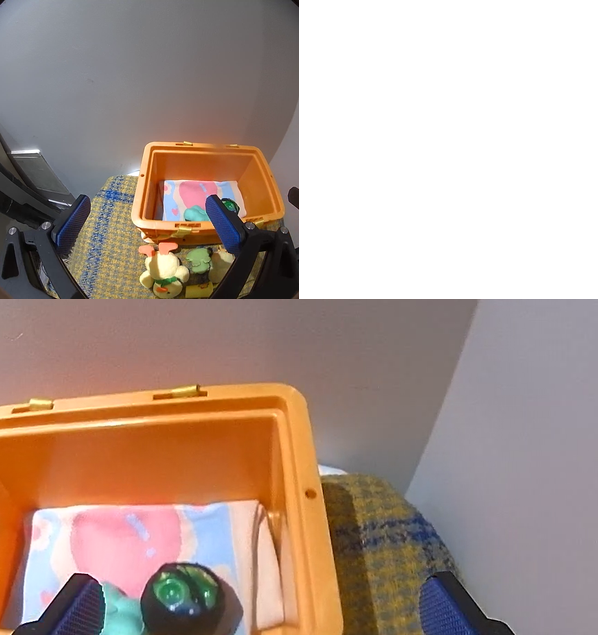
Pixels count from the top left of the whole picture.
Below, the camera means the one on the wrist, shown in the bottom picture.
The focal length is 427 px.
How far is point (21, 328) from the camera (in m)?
0.355
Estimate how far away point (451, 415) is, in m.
0.432
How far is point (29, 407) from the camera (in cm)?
33.5
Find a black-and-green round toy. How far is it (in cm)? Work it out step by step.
Pixel: (185, 597)
Edge pixels: (140, 600), (226, 600)
Size in pixels = 226 − 140 = 86 px
Physical size ≈ 6.8 cm
Depth = focal length × physical size / size in pixels = 427 × 6.8 / 86 = 33.8 cm
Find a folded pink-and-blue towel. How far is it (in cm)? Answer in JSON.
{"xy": [130, 539], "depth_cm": 40.0}
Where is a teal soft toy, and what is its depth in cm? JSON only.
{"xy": [119, 616], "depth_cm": 31.5}
